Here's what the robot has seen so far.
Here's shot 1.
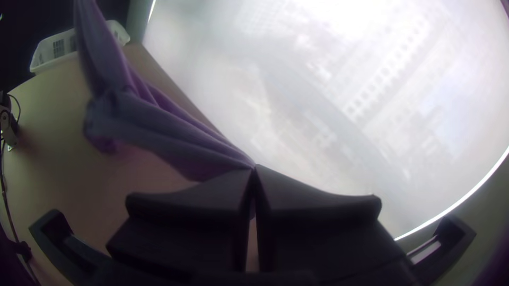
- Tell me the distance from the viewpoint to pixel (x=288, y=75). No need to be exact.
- roughly 62 centimetres
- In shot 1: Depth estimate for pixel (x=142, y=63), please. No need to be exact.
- roughly 61 centimetres
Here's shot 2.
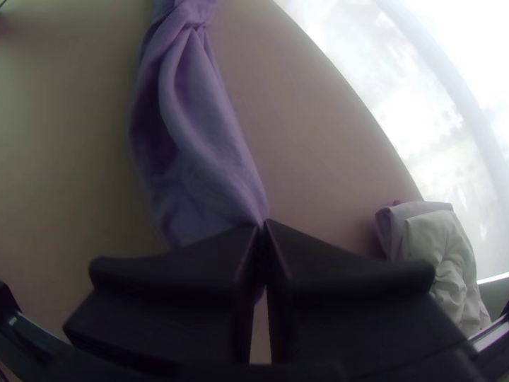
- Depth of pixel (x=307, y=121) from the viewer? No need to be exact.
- roughly 36 centimetres
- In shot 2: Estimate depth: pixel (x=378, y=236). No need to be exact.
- roughly 34 centimetres
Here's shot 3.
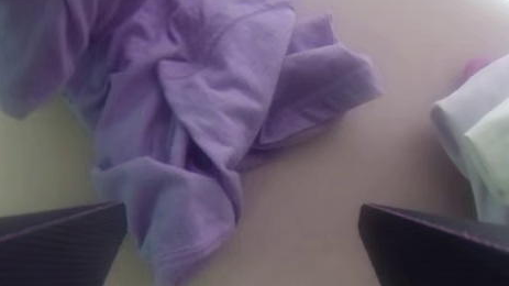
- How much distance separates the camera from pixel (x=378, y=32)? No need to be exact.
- roughly 31 centimetres
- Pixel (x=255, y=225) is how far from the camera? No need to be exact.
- roughly 28 centimetres
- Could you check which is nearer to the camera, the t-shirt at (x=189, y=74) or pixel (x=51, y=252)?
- pixel (x=51, y=252)
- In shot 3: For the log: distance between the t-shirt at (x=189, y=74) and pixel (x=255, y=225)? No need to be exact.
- roughly 12 centimetres
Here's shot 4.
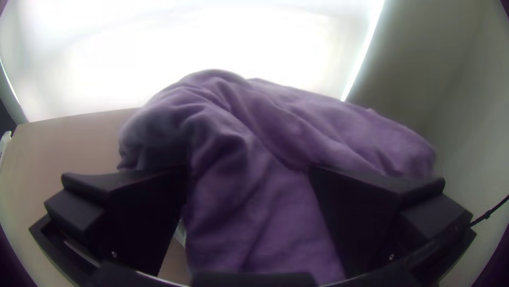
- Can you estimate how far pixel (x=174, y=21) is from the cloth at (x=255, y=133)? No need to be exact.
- roughly 47 centimetres
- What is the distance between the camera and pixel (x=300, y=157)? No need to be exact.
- roughly 10 centimetres
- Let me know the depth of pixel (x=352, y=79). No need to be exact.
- roughly 59 centimetres
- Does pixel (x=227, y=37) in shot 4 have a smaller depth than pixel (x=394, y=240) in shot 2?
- nope
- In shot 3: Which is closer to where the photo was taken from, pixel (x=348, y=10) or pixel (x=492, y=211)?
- pixel (x=492, y=211)
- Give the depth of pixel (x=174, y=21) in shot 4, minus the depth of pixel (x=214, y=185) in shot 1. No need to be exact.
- 34 centimetres
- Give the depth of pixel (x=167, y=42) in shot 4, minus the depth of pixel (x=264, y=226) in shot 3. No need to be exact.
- 17 centimetres
